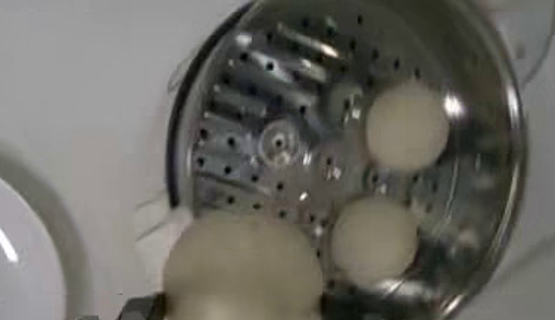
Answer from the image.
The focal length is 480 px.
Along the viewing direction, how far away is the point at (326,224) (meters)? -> 0.432 m
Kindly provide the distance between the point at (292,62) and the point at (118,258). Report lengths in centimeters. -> 27.6 cm
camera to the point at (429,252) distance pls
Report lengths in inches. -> 17.1 in
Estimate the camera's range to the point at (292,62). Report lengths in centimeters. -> 41.3 cm
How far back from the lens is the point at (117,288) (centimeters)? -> 50.2 cm
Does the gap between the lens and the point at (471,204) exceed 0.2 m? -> yes
